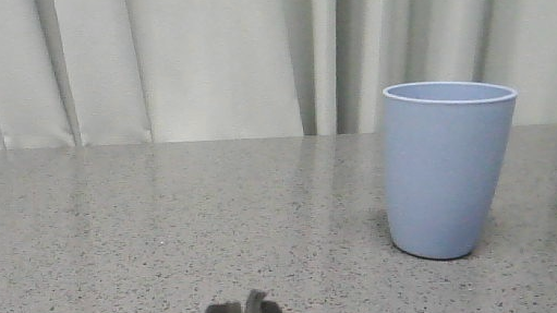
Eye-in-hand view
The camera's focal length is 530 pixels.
Query: So how long's the cup near (445, 128)? Answer in inches. A rough figure will do.
Result: Maybe 5 in.
